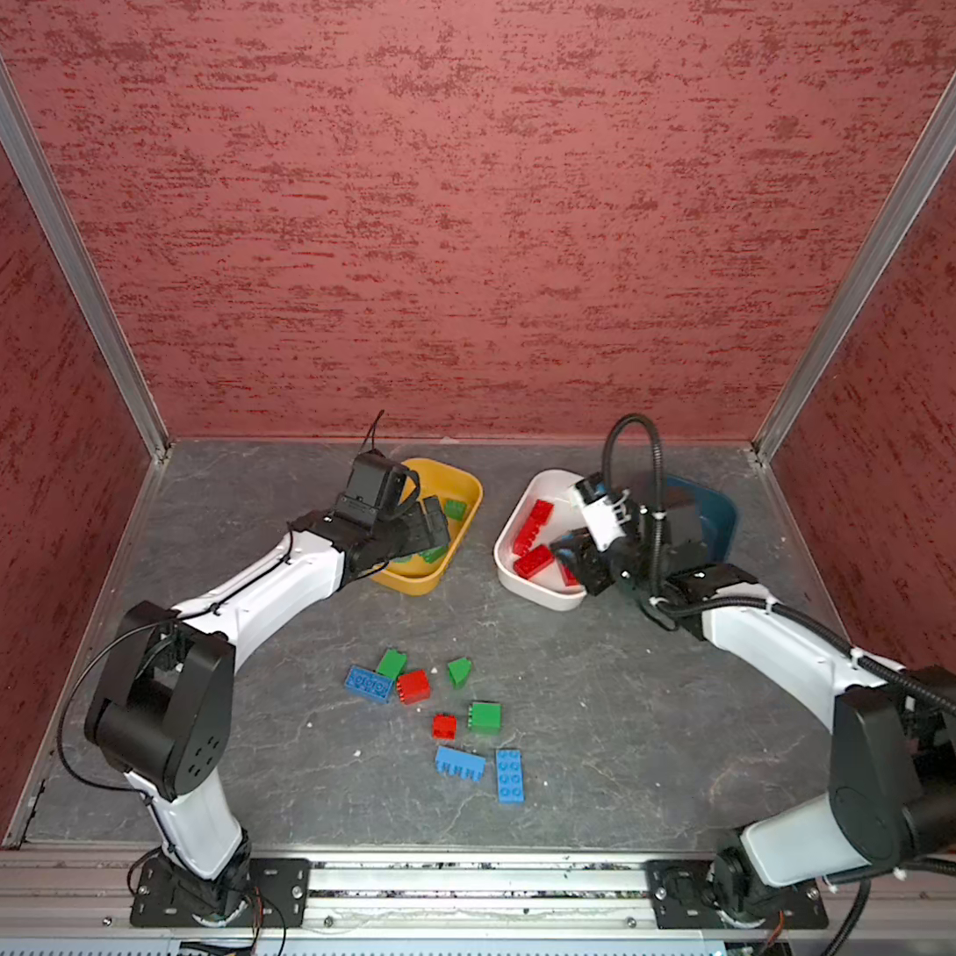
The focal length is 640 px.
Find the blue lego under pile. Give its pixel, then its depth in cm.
(375, 688), 91.0 cm
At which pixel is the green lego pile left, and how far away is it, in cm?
(391, 662), 92.2 cm
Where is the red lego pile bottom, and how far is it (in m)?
(414, 687), 0.918 m
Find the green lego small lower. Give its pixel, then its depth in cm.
(459, 672), 91.6 cm
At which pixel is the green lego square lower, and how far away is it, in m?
(484, 717), 0.877 m
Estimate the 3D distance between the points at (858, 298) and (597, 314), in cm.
40.1
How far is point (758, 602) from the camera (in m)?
0.603
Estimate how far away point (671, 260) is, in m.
0.968
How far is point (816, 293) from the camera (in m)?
1.017
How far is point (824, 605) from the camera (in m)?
1.078
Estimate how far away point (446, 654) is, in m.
0.962
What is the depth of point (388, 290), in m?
1.008
